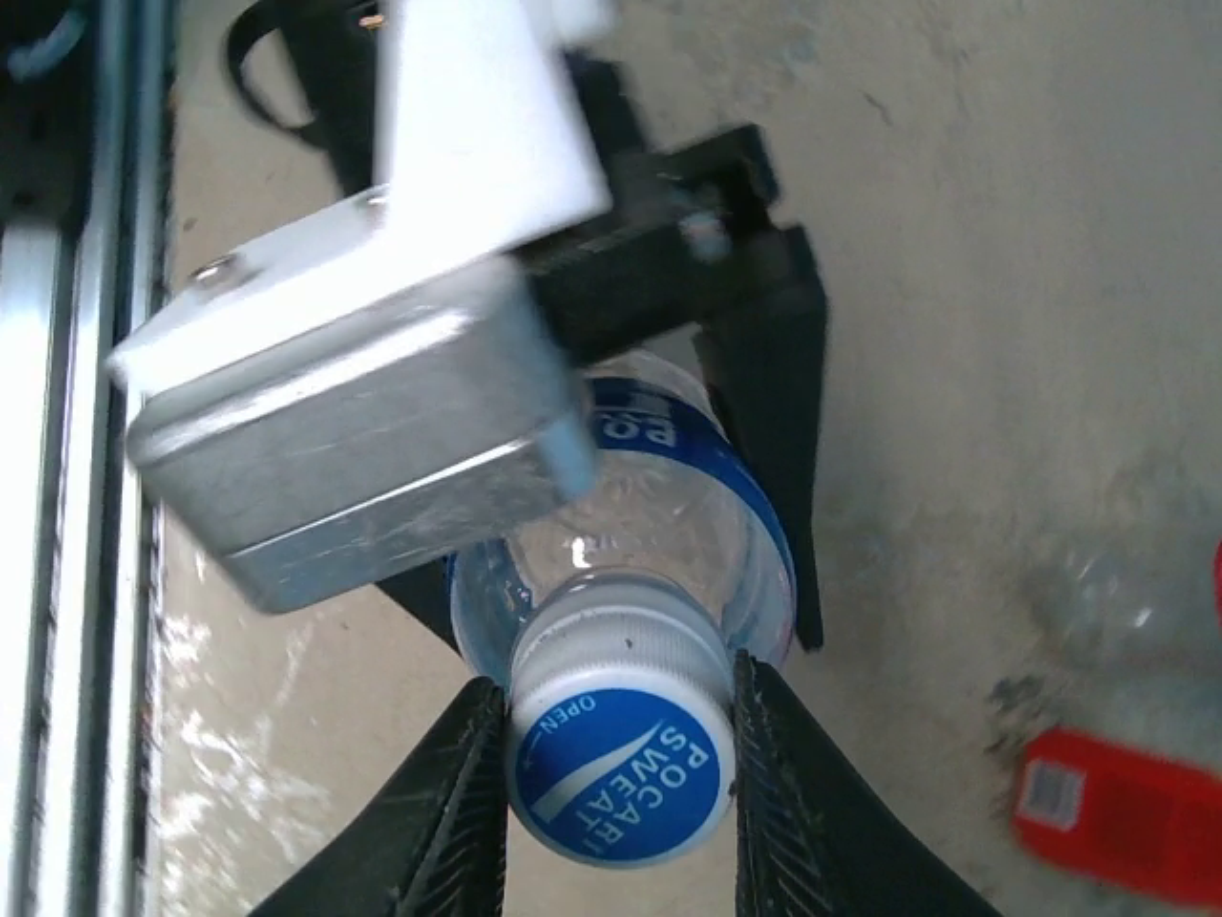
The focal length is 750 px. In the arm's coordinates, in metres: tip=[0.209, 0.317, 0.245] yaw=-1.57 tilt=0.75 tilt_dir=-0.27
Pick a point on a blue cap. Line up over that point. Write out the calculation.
Blue cap: at (623, 742)
Where the gripper would land: (492, 654)
Error right in the picture ≈ -0.003 m
Error up in the picture ≈ -0.002 m
Picture right, in the arm's axes = (cos(yaw), sin(yaw)) = (cos(-1.57), sin(-1.57)) = (0.001, -1.000)
Picture up, in the arm's axes = (-sin(yaw), cos(yaw)) = (1.000, 0.001)
Move = error right × picture right + error up × picture up = -0.003 × (0.001, -1.000) + (-0.002) × (1.000, 0.001) = (-0.002, 0.003) m
New position = tip + move = (0.209, 0.317) + (-0.002, 0.003) = (0.207, 0.320) m
Length of the move = √((-0.002)² + 0.003²) = 0.004 m
Lined up already (within 0.02 m)? 0.004 < 0.02, so yes
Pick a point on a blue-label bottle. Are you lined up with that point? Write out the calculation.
Blue-label bottle: at (650, 501)
Where the gripper would land: (492, 654)
Error right in the picture ≈ 0.010 m
Error up in the picture ≈ 0.031 m
Picture right, in the arm's axes = (cos(yaw), sin(yaw)) = (cos(-1.57), sin(-1.57)) = (0.001, -1.000)
Picture up, in the arm's axes = (-sin(yaw), cos(yaw)) = (1.000, 0.001)
Move = error right × picture right + error up × picture up = 0.010 × (0.001, -1.000) + 0.031 × (1.000, 0.001) = (0.031, -0.010) m
New position = tip + move = (0.209, 0.317) + (0.031, -0.010) = (0.240, 0.307) m
Length of the move = √(0.031² + (-0.010)²) = 0.033 m
Lined up (within 0.02 m)? 0.033 ≥ 0.02, so no
